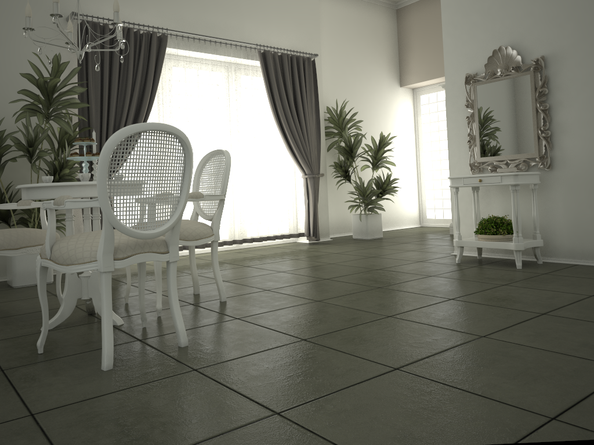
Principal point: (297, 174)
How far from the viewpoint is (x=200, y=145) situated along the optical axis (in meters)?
6.17

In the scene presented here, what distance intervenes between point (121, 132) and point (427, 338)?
5.52ft

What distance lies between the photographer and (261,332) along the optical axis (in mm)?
2656

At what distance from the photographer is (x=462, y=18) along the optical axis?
5238mm

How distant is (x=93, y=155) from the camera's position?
3185 millimetres

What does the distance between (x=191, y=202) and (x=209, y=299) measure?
2599 millimetres

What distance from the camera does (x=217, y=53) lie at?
647 cm

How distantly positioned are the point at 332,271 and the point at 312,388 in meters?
2.71

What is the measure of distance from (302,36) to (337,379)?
6.09 meters

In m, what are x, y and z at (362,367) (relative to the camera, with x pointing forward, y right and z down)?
(2.08, 0.26, 0.78)

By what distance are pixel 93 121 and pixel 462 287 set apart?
3.88 m

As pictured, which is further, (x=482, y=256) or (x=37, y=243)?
(x=482, y=256)

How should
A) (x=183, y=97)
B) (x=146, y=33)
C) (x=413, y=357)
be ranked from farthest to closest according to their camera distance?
(x=183, y=97)
(x=146, y=33)
(x=413, y=357)

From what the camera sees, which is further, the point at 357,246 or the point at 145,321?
the point at 357,246

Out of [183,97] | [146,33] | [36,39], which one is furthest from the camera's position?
[183,97]

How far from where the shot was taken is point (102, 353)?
2.20 m

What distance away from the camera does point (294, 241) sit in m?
7.38

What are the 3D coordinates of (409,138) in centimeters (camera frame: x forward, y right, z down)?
(918, 201, -65)

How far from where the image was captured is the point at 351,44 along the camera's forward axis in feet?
27.6

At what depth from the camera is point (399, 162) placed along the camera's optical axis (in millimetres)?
8976

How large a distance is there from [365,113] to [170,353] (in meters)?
6.64

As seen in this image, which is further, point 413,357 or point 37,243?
point 37,243

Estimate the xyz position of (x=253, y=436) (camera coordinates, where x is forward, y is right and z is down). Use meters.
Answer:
(1.52, -0.13, 0.78)
